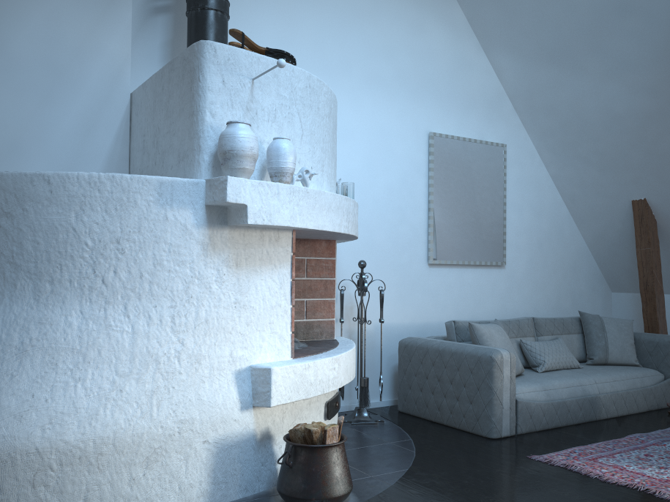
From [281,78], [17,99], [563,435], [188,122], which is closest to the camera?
[188,122]

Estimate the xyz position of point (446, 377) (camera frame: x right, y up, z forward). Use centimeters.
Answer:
(83, -94, 482)

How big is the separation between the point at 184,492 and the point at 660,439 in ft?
10.7

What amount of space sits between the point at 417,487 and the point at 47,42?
11.2ft

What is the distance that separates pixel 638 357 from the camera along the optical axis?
585 centimetres

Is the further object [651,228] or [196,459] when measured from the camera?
[651,228]

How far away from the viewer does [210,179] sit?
320 centimetres

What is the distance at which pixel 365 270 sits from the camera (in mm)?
5461

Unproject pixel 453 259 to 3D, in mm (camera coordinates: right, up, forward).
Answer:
(1089, -77, 5952)

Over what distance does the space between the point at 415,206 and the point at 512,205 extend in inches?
48.9

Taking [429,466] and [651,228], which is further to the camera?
[651,228]

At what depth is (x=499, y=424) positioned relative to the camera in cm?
446

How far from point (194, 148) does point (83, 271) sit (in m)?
0.81

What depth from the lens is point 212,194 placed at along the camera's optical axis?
10.5ft

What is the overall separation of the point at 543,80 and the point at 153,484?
489 centimetres

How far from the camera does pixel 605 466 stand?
3829 millimetres

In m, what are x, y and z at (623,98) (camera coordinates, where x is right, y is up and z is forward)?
(2.48, 1.31, 5.58)

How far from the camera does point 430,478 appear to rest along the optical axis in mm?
3581

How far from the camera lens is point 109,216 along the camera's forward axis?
10.0 ft

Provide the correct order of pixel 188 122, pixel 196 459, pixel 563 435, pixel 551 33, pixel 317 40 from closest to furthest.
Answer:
1. pixel 196 459
2. pixel 188 122
3. pixel 563 435
4. pixel 317 40
5. pixel 551 33

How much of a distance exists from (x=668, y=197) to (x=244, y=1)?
13.5 ft

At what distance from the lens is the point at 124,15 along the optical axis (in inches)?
168

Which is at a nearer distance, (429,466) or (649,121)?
(429,466)
